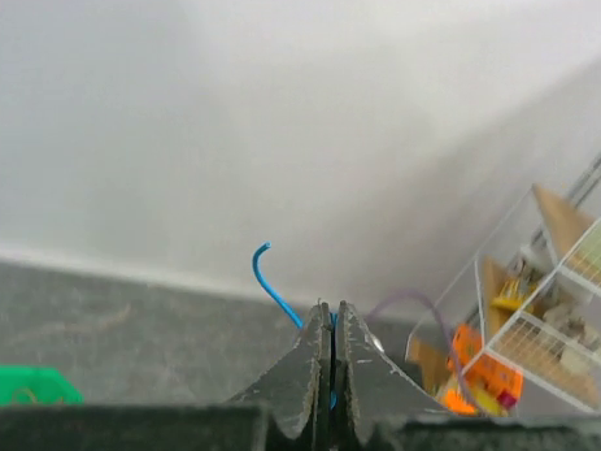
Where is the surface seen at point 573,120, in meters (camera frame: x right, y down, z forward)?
(0.512, -0.198, 0.924)

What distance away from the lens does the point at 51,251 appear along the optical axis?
2.723 ft

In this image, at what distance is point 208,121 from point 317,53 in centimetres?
18.7

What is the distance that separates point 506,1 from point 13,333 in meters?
0.848

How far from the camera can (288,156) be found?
2.736 feet

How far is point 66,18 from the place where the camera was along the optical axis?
651 millimetres

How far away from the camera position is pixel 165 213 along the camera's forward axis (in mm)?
842

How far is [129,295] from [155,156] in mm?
230

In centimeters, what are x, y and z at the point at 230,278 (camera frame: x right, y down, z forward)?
(-12.9, 9.9, 95.3)

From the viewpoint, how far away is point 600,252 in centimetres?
62.4

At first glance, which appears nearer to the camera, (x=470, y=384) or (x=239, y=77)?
(x=239, y=77)

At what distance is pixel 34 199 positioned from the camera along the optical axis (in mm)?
777

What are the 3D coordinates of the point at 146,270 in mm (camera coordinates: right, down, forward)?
(-263, 79, 890)

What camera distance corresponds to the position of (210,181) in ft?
2.715

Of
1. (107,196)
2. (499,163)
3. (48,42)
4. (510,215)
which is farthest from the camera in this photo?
(510,215)

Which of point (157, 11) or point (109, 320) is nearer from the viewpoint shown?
point (157, 11)

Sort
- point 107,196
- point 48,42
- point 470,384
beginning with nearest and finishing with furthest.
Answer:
point 48,42 → point 107,196 → point 470,384

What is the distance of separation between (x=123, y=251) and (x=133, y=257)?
19mm

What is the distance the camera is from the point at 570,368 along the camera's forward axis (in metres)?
0.714

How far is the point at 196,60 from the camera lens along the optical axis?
71.4cm

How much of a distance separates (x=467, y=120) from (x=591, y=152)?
0.315 meters

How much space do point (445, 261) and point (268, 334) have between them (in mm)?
425

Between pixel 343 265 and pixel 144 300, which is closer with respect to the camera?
pixel 144 300
